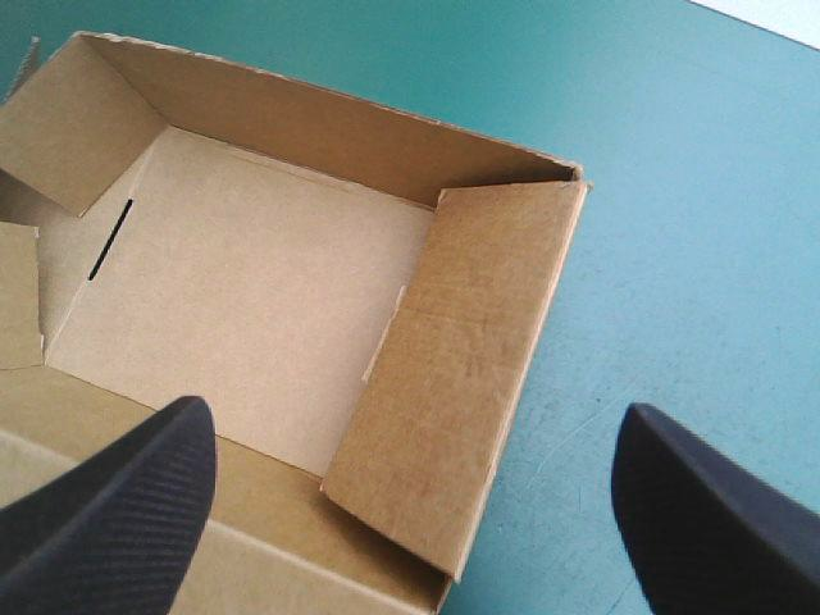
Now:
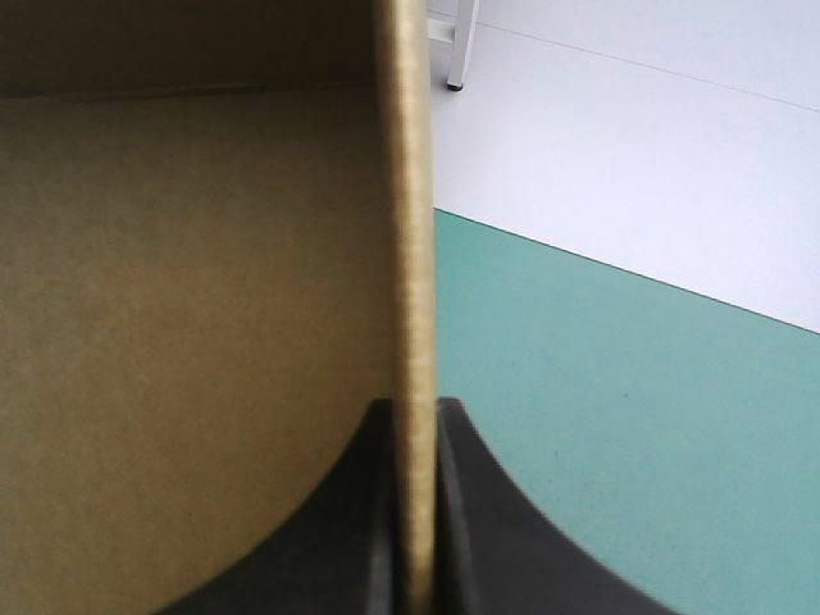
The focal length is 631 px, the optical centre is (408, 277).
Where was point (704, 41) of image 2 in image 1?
out of view
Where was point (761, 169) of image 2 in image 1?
out of view
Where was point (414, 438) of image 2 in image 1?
moved
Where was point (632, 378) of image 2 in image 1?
out of view
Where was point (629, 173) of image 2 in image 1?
out of view
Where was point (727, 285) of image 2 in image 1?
out of view
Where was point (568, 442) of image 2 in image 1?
[782, 313]
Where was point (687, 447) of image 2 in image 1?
out of view
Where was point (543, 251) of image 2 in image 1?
[786, 45]
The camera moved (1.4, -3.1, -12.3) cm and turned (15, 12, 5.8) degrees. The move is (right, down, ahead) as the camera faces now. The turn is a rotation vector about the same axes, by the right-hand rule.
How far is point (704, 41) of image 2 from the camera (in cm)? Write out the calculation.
In image 1: out of view, so can't triangulate
Estimated depth ≈ 90.9 cm
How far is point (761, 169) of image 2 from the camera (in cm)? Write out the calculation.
In image 1: out of view, so can't triangulate
Estimated depth ≈ 75.5 cm
